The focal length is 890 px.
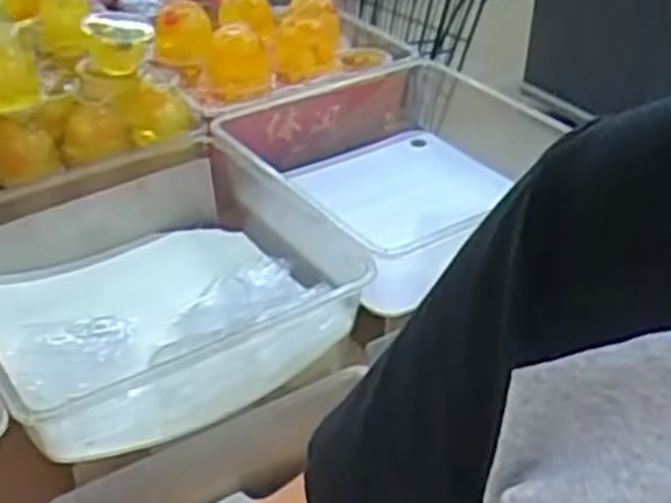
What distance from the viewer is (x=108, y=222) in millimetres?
895

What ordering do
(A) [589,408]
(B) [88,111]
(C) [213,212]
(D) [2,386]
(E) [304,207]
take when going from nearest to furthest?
(A) [589,408] < (D) [2,386] < (E) [304,207] < (B) [88,111] < (C) [213,212]

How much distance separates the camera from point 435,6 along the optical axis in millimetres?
1984

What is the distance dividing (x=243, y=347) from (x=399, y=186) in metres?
0.38

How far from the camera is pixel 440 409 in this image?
280 millimetres

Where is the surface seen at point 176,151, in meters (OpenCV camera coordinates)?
(-0.166, -0.105, 0.927)

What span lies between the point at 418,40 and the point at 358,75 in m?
0.99

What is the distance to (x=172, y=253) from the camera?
0.89m

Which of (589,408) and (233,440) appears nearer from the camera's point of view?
(589,408)

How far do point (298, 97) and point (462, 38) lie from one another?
108.8 centimetres

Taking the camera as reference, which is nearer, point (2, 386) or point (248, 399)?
point (2, 386)

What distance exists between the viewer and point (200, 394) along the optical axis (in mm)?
674

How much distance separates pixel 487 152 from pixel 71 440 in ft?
2.37

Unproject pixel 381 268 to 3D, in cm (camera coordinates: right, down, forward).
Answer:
(3.8, 1.4, 73.9)

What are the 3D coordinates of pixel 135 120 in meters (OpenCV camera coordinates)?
(-0.215, -0.140, 0.955)

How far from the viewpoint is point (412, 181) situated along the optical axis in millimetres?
1007

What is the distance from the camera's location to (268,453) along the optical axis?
75.2 cm

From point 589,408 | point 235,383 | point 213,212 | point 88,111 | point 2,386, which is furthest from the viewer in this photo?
point 213,212

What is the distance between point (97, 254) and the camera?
896 millimetres

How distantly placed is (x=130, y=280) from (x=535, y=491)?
0.66 metres

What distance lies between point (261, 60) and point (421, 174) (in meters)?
0.26

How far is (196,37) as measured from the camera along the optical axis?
3.598 feet

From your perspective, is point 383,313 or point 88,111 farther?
point 88,111
